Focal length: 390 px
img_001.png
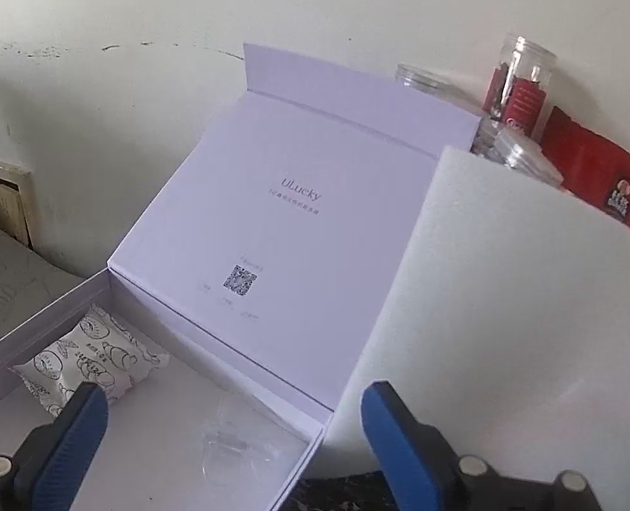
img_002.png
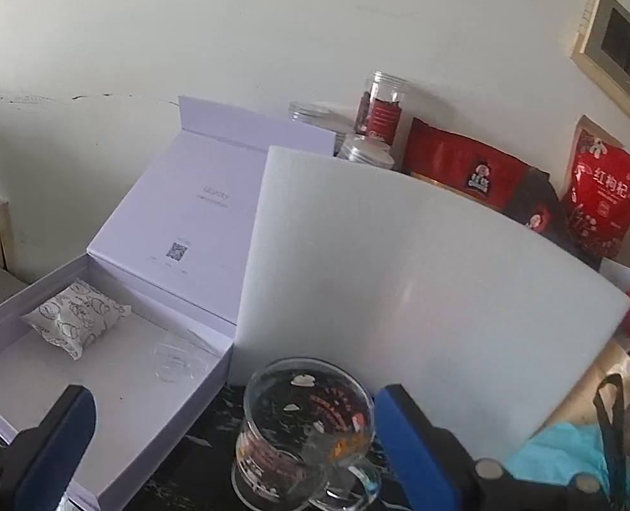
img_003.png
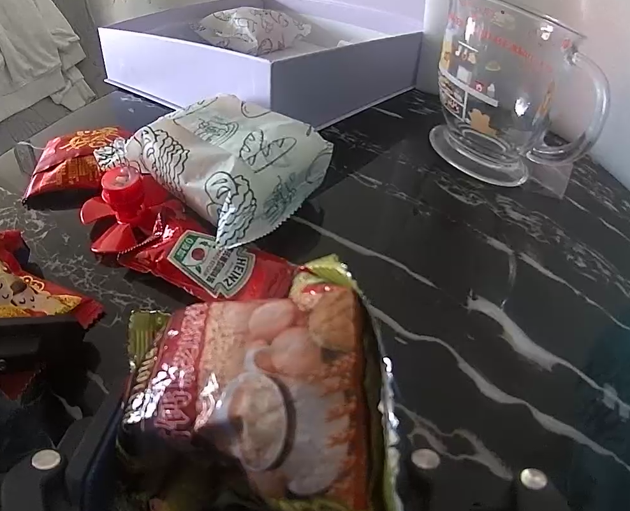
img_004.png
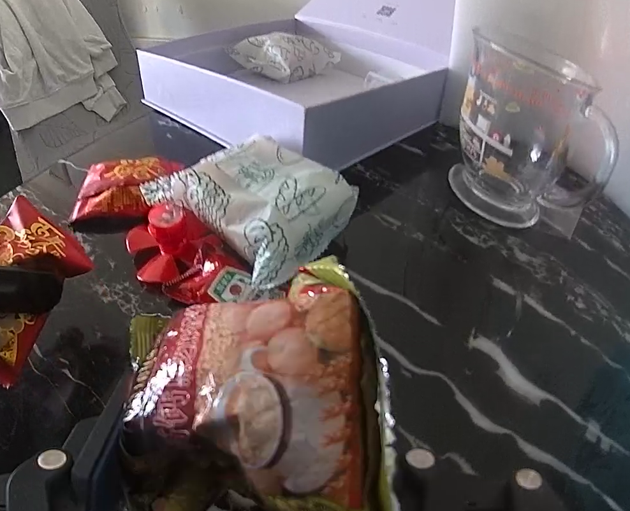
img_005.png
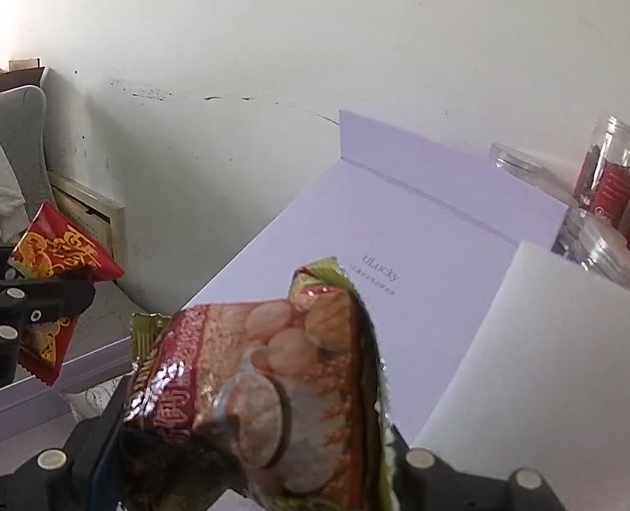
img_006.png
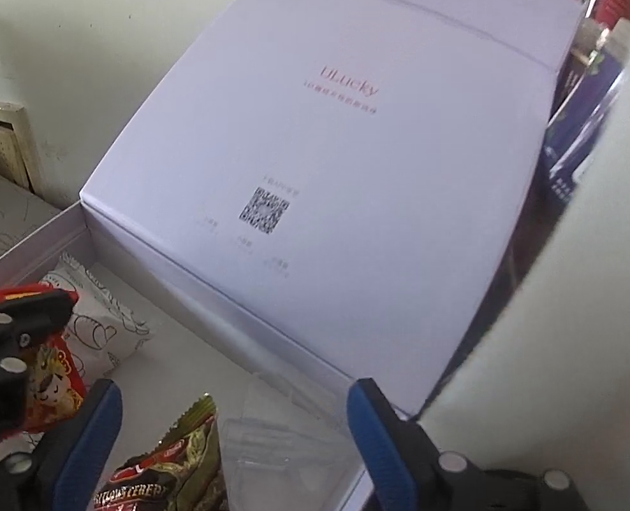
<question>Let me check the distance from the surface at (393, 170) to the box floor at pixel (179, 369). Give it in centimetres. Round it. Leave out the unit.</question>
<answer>16</answer>
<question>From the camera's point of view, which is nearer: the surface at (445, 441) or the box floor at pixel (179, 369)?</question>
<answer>surface at (445, 441)</answer>
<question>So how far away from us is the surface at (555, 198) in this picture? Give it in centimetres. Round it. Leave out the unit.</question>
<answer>19</answer>
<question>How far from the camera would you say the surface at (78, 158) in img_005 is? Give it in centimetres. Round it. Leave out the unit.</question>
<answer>81</answer>
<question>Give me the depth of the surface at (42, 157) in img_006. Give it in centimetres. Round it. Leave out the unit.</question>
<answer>62</answer>
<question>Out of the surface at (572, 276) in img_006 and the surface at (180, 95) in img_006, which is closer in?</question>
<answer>surface at (572, 276) in img_006</answer>
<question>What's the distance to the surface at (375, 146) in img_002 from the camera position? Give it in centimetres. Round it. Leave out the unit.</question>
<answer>45</answer>
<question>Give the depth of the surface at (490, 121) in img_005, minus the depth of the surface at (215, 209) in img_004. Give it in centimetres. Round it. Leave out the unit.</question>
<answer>20</answer>
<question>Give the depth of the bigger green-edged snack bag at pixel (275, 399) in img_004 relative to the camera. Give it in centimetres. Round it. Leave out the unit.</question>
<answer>7</answer>
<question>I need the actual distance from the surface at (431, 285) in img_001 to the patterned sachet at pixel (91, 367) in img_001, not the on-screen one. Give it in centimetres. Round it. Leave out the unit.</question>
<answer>22</answer>
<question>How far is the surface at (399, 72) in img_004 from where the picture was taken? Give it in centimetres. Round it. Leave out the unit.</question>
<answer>39</answer>
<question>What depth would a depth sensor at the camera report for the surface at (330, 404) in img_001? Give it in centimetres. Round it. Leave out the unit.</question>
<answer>25</answer>
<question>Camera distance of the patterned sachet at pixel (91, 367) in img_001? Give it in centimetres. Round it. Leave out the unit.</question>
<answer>23</answer>
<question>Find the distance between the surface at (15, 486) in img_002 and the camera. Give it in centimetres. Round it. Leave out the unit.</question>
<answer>5</answer>
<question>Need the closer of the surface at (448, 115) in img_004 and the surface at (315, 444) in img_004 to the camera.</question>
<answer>surface at (315, 444) in img_004</answer>
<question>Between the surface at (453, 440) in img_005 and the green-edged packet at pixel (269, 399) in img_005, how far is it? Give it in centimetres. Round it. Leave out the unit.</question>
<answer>13</answer>
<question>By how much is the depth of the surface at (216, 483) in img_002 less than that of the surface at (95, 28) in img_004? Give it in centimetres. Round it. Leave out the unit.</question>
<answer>45</answer>
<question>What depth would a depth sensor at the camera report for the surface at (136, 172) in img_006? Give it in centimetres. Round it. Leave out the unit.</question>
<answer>21</answer>
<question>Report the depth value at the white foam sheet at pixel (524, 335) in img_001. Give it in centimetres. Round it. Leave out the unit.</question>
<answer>19</answer>
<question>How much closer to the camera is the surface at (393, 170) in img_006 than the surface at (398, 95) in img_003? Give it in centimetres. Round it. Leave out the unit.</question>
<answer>14</answer>
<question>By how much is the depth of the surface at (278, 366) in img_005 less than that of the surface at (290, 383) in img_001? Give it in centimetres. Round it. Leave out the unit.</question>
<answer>19</answer>
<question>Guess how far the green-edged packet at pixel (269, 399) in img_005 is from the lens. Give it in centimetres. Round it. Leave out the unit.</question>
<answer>7</answer>
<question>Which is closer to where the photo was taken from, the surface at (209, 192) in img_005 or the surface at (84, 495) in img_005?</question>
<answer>surface at (84, 495) in img_005</answer>
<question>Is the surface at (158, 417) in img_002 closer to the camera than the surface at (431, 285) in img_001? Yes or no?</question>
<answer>No</answer>
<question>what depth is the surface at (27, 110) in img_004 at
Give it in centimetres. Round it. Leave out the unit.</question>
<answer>63</answer>
